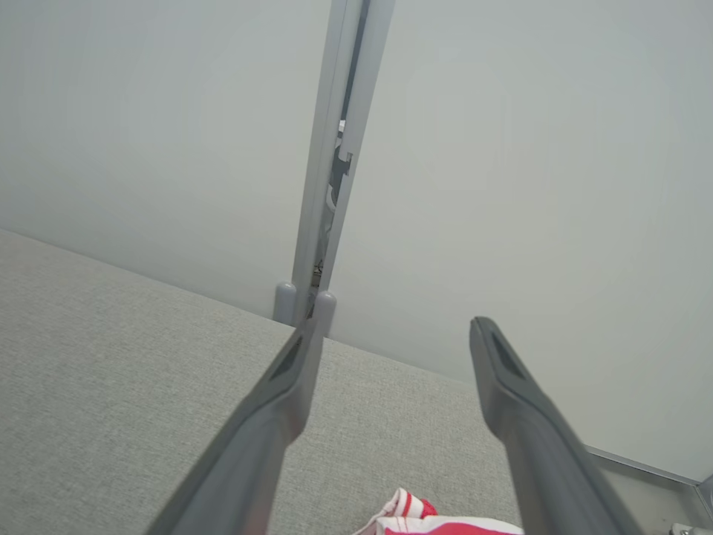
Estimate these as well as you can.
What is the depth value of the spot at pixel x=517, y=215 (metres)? The depth is 0.532 metres.
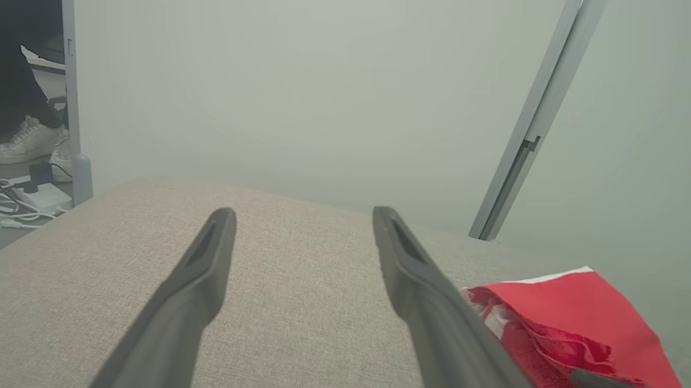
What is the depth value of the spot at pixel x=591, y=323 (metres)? The depth is 0.306 metres.
